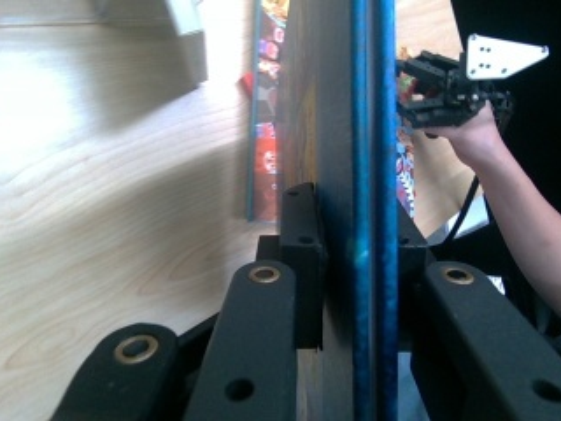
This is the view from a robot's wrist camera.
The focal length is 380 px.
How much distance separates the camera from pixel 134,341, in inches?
Roughly 2.4 in.
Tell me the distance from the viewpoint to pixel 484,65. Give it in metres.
Roughly 0.404 m.
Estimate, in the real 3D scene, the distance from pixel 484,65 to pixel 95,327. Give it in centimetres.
Roughly 45.7 cm.
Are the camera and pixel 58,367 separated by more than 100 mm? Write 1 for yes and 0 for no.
1
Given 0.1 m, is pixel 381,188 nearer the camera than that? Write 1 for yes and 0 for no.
1
